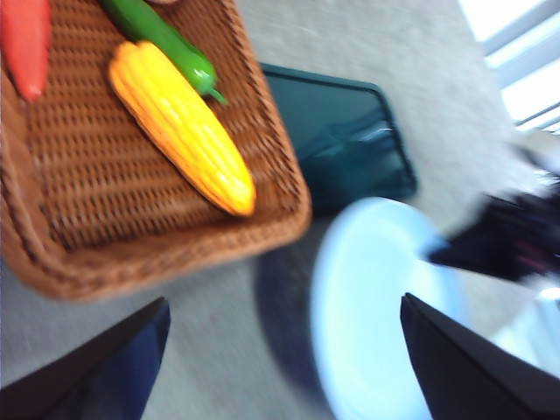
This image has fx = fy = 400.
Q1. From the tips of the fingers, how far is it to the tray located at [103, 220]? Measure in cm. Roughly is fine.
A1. Approx. 18 centimeters

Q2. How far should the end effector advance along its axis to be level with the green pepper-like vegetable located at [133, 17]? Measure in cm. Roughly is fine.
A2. Approx. 23 centimeters

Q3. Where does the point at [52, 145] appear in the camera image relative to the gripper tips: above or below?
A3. Above

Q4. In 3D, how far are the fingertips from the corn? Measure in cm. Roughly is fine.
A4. Approx. 20 centimeters

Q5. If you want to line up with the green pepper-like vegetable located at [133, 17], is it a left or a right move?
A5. Left

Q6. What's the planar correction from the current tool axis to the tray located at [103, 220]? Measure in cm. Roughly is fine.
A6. 12 centimeters left, then 3 centimeters down

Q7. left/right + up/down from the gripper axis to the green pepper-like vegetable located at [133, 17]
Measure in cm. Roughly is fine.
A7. 12 centimeters left, then 10 centimeters up

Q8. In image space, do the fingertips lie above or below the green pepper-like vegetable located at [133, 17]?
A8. Below

